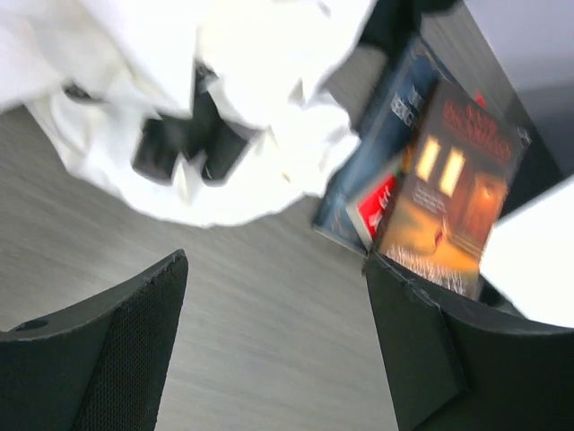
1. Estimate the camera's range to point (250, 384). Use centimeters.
~32.2 cm
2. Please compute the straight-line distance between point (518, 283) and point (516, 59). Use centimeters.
~27.7 cm
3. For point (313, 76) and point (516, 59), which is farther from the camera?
point (516, 59)
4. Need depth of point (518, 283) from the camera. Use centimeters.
~44.7 cm
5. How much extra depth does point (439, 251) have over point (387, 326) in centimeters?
~21.2 cm
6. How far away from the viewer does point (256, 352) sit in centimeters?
~32.0 cm
